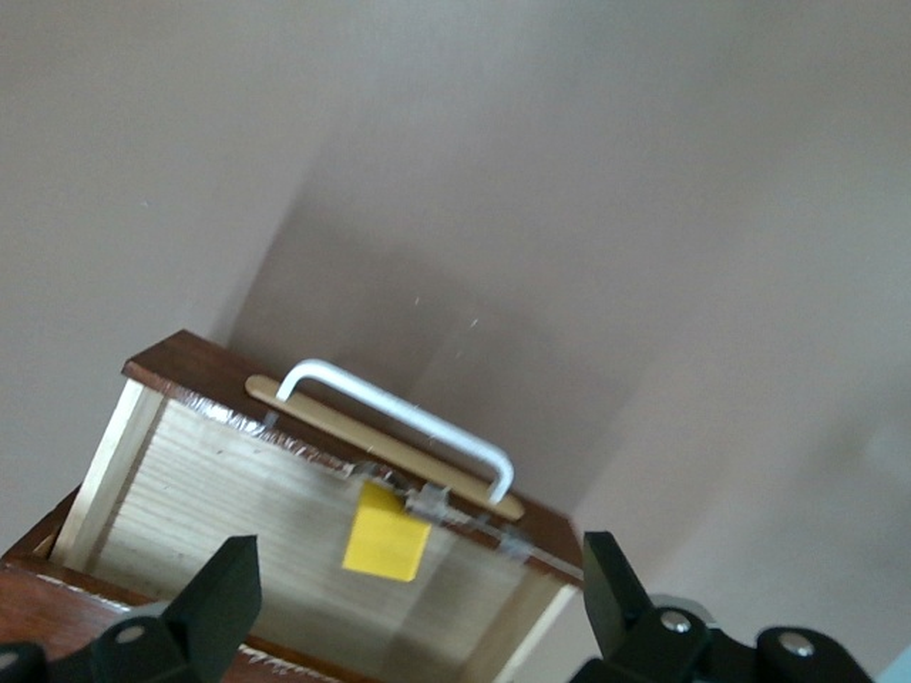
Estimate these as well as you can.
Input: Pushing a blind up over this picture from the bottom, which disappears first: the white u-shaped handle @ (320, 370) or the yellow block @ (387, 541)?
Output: the yellow block
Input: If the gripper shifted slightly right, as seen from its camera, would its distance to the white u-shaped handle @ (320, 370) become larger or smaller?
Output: larger
